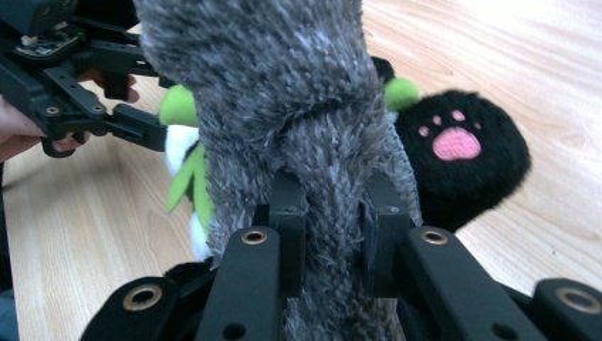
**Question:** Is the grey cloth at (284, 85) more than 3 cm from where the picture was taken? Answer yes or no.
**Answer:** yes

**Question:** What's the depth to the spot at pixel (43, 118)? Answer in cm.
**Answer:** 17.4 cm

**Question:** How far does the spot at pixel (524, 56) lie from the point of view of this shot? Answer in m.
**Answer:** 0.270 m

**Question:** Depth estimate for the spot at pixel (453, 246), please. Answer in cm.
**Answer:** 6.6 cm

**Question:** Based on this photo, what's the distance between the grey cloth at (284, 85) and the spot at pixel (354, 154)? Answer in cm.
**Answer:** 2.5 cm

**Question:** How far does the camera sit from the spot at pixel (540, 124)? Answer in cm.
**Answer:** 23.3 cm

